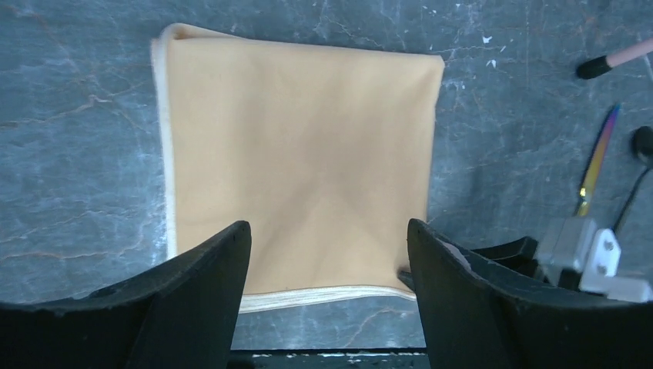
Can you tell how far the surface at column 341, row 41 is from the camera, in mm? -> Roughly 294 mm.
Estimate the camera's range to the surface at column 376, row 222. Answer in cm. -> 34.1 cm, roughly.
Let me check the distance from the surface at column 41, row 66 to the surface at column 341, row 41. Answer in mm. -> They're about 229 mm apart.
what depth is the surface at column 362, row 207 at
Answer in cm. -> The depth is 33.3 cm.
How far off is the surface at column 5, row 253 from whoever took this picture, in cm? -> Approximately 25.7 cm.
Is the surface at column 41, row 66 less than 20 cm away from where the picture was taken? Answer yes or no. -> No.
